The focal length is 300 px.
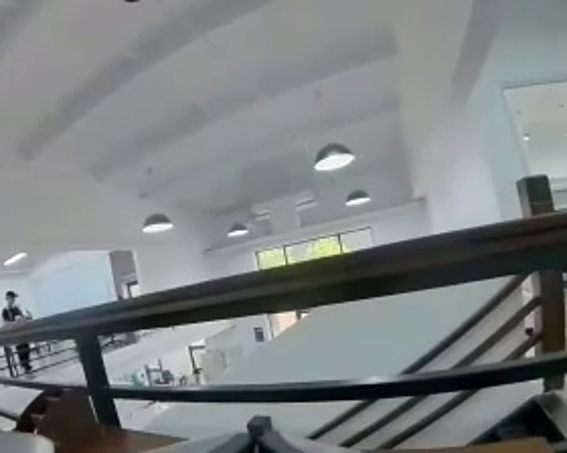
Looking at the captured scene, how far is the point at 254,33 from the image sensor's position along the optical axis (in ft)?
10.466

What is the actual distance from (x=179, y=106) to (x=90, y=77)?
1.233m

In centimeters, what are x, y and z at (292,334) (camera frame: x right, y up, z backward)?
(7.2, -78.9, -213.7)

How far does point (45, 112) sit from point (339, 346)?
14.418 feet

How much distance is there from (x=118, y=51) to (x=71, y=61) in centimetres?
53.2

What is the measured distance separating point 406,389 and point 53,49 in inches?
156.60

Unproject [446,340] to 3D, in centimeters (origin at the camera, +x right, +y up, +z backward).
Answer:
(102.9, -67.8, -169.8)

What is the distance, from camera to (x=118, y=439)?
0.496m

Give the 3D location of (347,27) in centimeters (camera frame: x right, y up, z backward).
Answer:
(73.1, 229.4, -328.9)

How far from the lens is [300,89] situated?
424.3cm

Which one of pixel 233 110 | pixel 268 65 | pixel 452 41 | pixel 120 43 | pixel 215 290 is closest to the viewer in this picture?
pixel 215 290

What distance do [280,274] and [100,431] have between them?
0.555m

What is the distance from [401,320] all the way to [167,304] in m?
1.705

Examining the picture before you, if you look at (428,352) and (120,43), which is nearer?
(428,352)

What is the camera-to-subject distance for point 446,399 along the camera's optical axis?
64.92 inches

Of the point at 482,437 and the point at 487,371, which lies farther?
the point at 482,437

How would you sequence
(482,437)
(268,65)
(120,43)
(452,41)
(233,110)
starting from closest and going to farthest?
(482,437)
(452,41)
(120,43)
(268,65)
(233,110)

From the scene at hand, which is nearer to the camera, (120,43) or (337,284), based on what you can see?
(337,284)

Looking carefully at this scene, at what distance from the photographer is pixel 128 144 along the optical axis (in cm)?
451.5

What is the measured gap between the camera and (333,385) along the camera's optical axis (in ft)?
1.681

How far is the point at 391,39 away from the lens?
3.526 meters

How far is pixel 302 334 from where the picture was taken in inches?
82.95

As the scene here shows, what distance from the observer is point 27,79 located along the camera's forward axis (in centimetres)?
274.7
